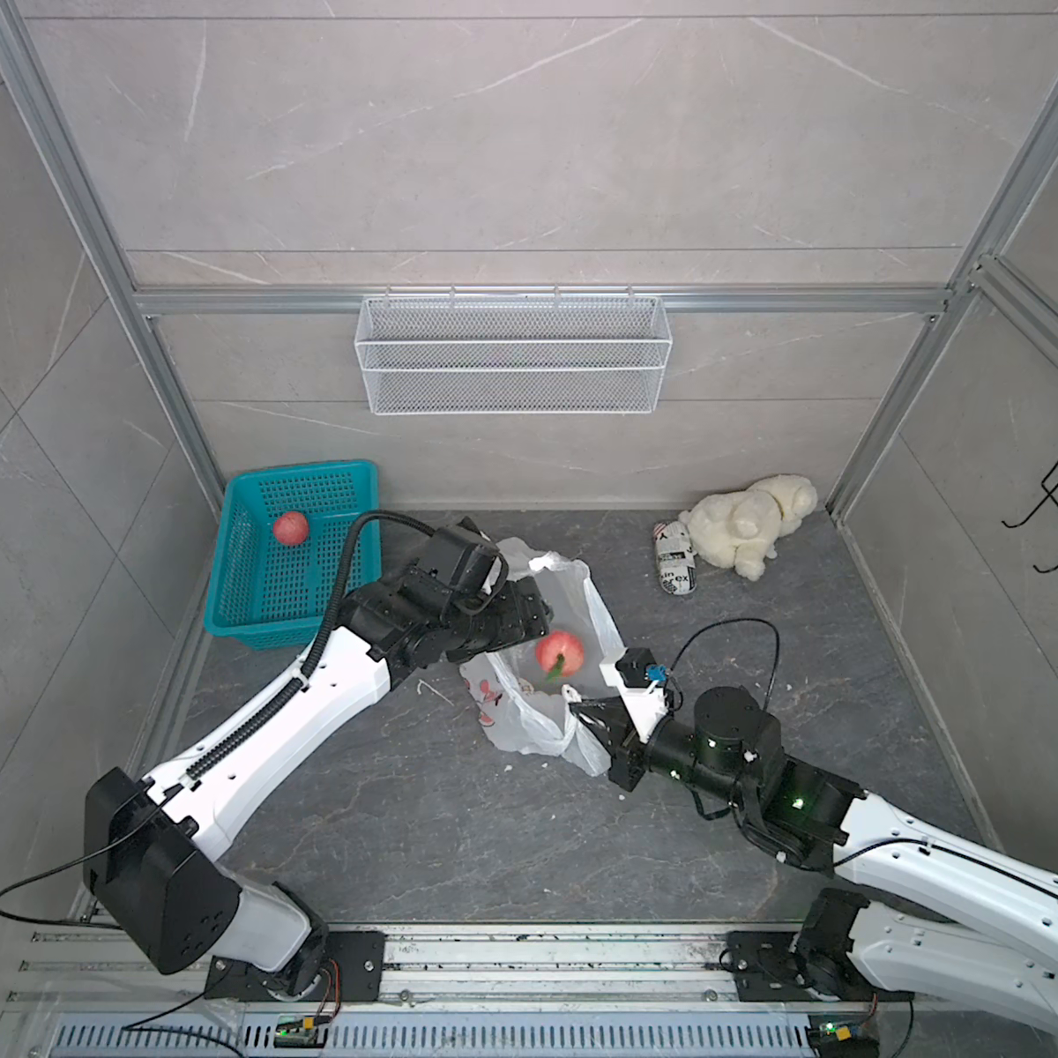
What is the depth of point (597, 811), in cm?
87.4
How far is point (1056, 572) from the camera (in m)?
0.784
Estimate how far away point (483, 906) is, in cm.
79.8
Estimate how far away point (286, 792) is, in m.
0.898
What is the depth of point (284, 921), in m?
0.611
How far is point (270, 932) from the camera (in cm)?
59.3
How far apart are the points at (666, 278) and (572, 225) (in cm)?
15.8
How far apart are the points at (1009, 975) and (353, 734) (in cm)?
76.3
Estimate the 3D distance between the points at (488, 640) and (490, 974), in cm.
41.6
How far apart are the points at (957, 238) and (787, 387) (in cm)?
28.4
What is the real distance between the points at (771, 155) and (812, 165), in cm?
5.6
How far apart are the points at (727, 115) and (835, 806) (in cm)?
77.6
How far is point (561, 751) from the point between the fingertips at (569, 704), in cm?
5.8
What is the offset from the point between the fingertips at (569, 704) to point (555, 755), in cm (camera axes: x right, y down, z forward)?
-1.5, 6.2, 1.6
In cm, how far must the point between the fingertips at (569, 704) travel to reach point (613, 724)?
7.8
